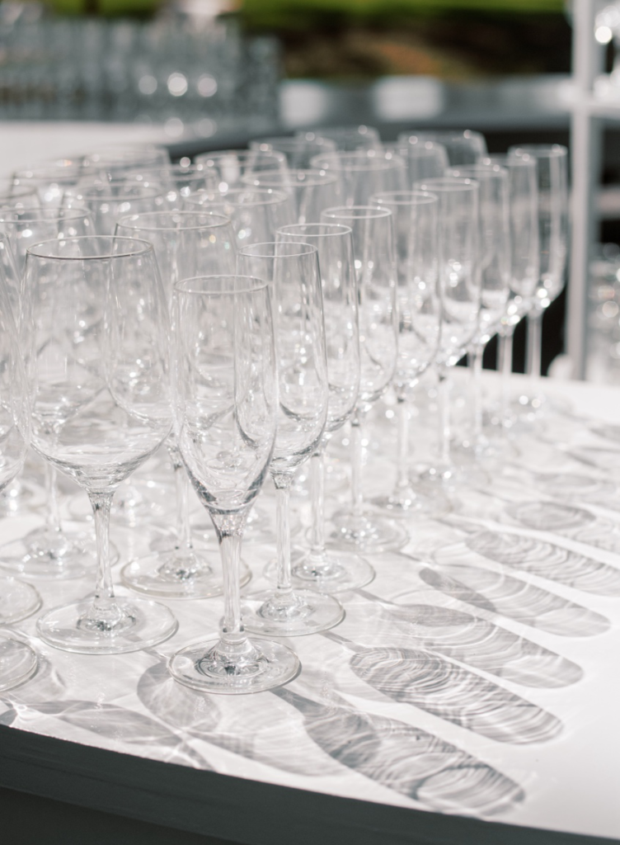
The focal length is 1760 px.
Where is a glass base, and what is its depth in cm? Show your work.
Pixel: (107, 626)
Endpoints: (38, 630), (176, 623)
Span in the image = √((176 − 38)² + (630 − 623)²) = 138 px
Real span ≈ 7.8 cm
Distance from the camera = focal length × real span ÷ span in the image = 1760 × 7.8 ÷ 138 = 99.5 cm
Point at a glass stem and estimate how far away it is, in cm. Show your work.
Pixel: (102, 551)
Endpoints: (101, 493), (104, 612)
Span in the image = √((104 − 101)² + (612 − 493)²) = 119 px
Real span ≈ 6.7 cm
Distance from the camera = focal length × real span ÷ span in the image = 1760 × 6.7 ÷ 119 = 99.1 cm
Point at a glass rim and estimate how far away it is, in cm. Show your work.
Pixel: (99, 238)
Endpoints: (26, 250), (152, 247)
Span in the image = √((152 − 26)² + (250 − 247)²) = 126 px
Real span ≈ 6.8 cm
Distance from the camera = focal length × real span ÷ span in the image = 1760 × 6.8 ÷ 126 = 95.0 cm
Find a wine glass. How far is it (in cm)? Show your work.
Pixel: (227, 455)
Endpoints: (219, 276), (237, 692)
Span in the image = √((237 − 219)² + (692 − 276)²) = 416 px
Real span ≈ 20.8 cm
Distance from the camera = focal length × real span ÷ span in the image = 1760 × 20.8 ÷ 416 = 88.0 cm
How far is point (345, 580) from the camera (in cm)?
104.7
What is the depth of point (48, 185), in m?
1.289
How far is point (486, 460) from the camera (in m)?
1.254
